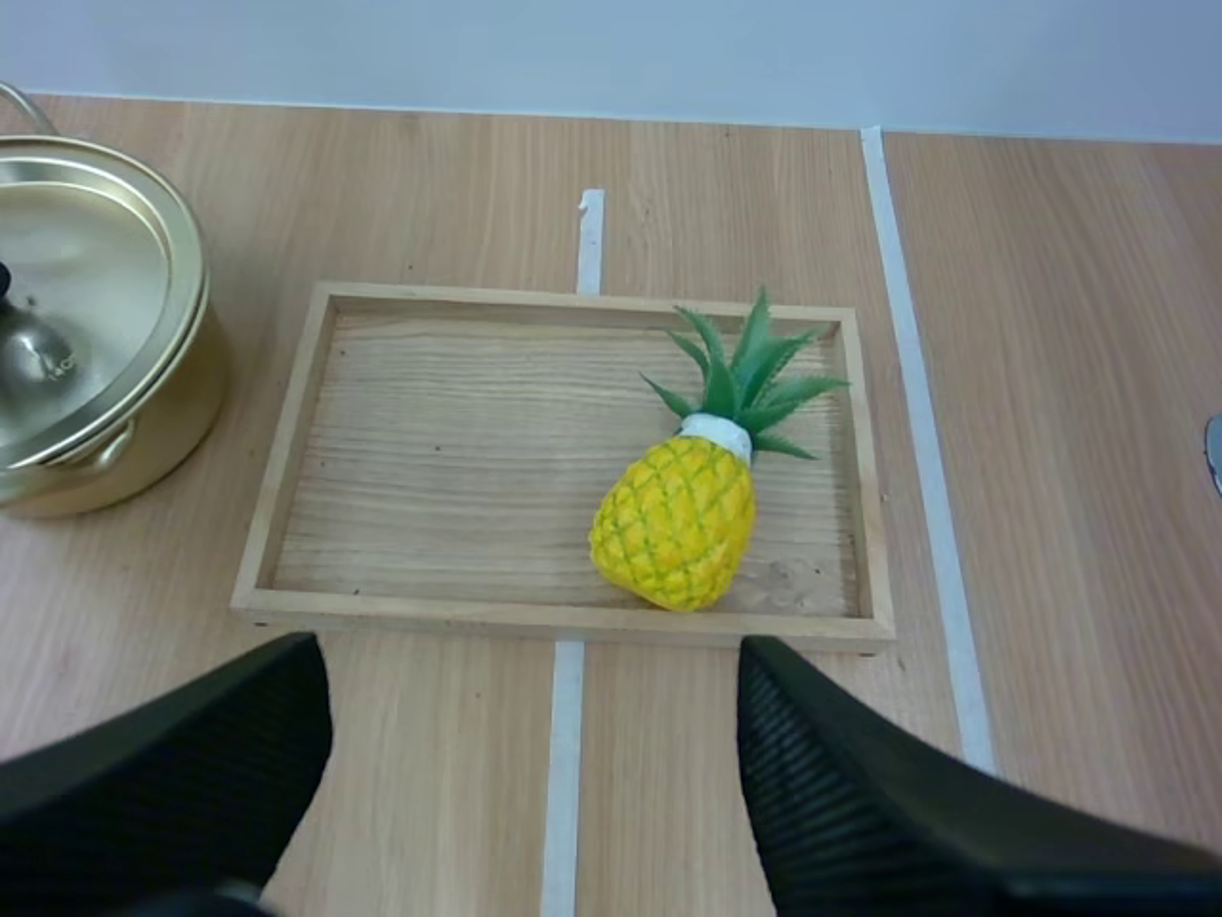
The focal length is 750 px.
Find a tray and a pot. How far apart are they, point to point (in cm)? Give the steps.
Tray: pixel (556, 616), depth: about 29.6 cm
Pot: pixel (86, 325), depth: about 28.7 cm
Gap across the image: about 21.5 cm
Depth gap = 29.6 - 28.7 = 0.9 cm
Straight-line distance = sqrt(gap across the image^2 + depth gap^2) = sqrt(21.5^2 + 0.9^2) = 21.5 cm
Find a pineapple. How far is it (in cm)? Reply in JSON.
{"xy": [673, 522], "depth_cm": 26.5}
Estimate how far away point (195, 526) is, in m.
0.329
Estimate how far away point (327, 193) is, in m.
0.413
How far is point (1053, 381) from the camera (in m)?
0.371
